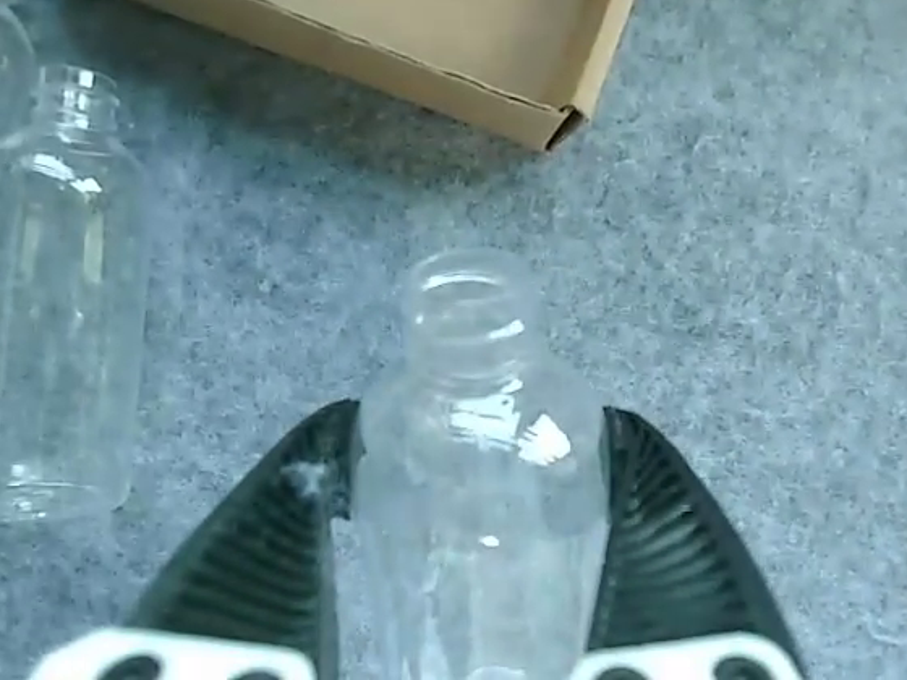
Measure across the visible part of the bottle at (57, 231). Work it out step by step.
Real span ~ 12.5 cm
Edges: (57, 67), (57, 517)
Span in pixels = 517 - 67 = 450 px
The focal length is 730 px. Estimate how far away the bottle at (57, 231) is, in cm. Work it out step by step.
Depth = focal length * real span / span in pixels = 730 * 12.5 / 450 = 20.3 cm
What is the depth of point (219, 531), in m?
0.089
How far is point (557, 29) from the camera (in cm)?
22.1
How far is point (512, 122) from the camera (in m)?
0.198
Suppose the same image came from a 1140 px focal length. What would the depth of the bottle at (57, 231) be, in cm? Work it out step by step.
Depth = focal length * real span / span in pixels = 1140 * 12.5 / 450 = 31.7 cm
